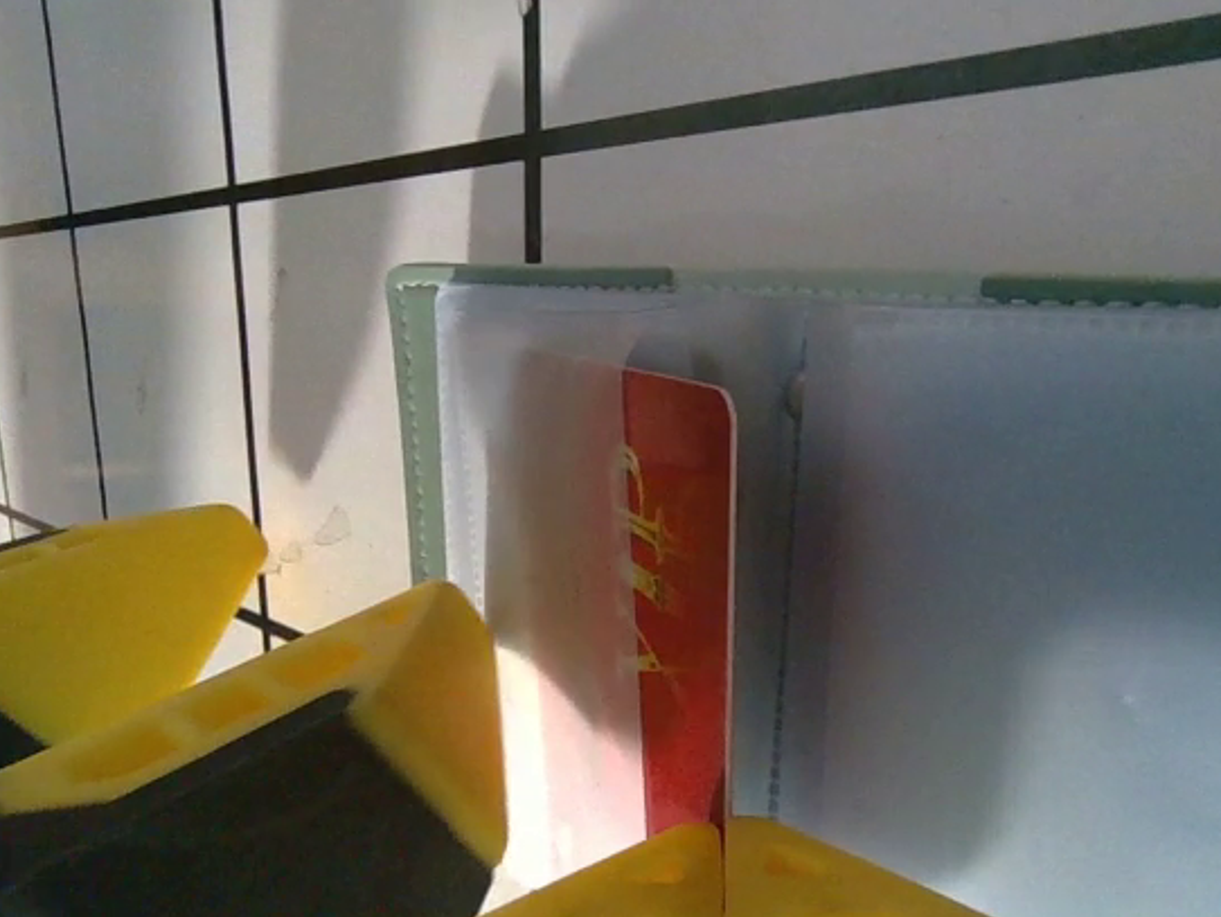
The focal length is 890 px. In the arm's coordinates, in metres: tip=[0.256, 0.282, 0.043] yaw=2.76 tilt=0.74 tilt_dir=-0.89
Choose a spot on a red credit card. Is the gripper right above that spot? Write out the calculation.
Red credit card: pixel (679, 600)
Spot straight below the gripper: (863, 781)
Error right in the image ≈ -0.007 m
Error up in the image ≈ 0.028 m
Image right, in the arm's axes = (cos(yaw), sin(yaw)) = (cos(2.76), sin(2.76)) = (-0.928, 0.372)
Image up, in the arm's axes = (-sin(yaw), cos(yaw)) = (-0.372, -0.928)
Move = error right · image right + error up · image up = -0.007 · (-0.928, 0.372) + 0.028 · (-0.372, -0.928) = (-0.004, -0.029) m
Goal = tip + move = (0.256, 0.282) + (-0.004, -0.029) = (0.252, 0.253) m
Length of the move = √((-0.004)² + (-0.029)²) = 0.029 m
Lined up (within 0.02 m)? 0.029 ≥ 0.02, so no
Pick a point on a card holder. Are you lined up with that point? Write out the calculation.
Card holder: pixel (1062, 627)
Spot straight below the gripper: (863, 781)
Error right in the image ≈ 0.026 m
Error up in the image ≈ 0.024 m
Image right, in the arm's axes = (cos(yaw), sin(yaw)) = (cos(2.76), sin(2.76)) = (-0.928, 0.372)
Image up, in the arm's axes = (-sin(yaw), cos(yaw)) = (-0.372, -0.928)
Move = error right · image right + error up · image up = 0.026 · (-0.928, 0.372) + 0.024 · (-0.372, -0.928) = (-0.033, -0.013) m
Goal = tip + move = (0.256, 0.282) + (-0.033, -0.013) = (0.223, 0.269) m
Length of the move = √((-0.033)² + (-0.013)²) = 0.035 m
Lined up (within 0.02 m)? 0.035 ≥ 0.02, so no
